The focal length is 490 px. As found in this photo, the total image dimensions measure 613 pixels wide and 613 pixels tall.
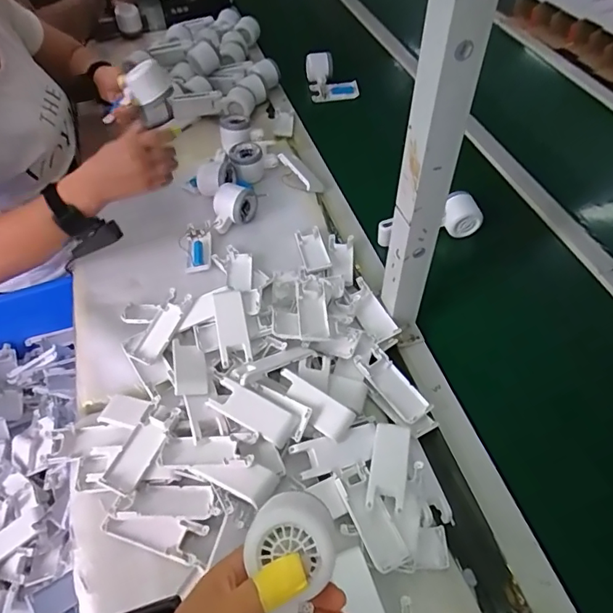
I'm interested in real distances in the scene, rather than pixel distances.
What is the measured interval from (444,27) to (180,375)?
1.449 feet

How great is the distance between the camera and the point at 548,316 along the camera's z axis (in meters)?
0.86

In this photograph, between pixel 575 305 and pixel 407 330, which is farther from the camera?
pixel 575 305

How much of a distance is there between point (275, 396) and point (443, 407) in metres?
0.21

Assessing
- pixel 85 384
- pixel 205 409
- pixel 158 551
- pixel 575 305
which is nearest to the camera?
pixel 158 551

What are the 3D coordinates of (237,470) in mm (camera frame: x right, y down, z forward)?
(-70, 168, 497)

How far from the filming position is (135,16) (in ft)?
4.00

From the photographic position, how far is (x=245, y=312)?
62.3 centimetres

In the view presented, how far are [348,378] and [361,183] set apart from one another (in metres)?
1.71

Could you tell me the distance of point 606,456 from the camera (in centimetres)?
76.7

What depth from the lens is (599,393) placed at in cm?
80.7

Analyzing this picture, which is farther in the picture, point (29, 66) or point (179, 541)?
point (29, 66)

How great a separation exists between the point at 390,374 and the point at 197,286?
31.9cm

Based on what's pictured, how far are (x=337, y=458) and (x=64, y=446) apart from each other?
12.30 inches

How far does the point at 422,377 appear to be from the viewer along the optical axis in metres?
0.62

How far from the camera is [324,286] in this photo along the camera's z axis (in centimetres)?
66.2

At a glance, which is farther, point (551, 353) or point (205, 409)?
point (551, 353)

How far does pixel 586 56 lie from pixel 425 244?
38.77 inches

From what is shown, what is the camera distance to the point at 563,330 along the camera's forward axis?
85.7 cm

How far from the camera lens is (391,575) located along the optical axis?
47.6 centimetres

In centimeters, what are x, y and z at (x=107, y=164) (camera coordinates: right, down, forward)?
(-26.4, -18.9, 64.6)

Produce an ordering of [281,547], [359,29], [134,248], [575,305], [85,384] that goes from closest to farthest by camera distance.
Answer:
[281,547] → [85,384] → [134,248] → [575,305] → [359,29]

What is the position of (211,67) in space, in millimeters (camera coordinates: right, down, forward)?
(-211, -532, 1085)
